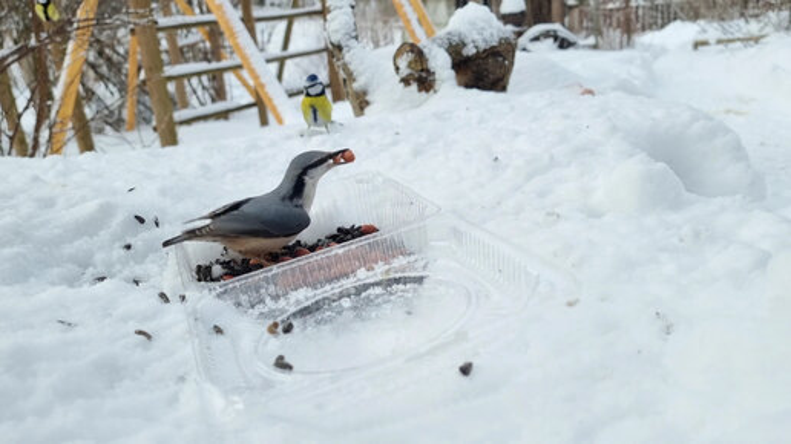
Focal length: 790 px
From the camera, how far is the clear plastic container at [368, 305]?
about 18.8 inches

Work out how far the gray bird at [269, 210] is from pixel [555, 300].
about 7.3 inches

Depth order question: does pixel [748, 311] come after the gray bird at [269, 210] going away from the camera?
no

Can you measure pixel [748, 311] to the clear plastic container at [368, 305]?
about 8.3 inches

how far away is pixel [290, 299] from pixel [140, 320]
about 3.5 inches

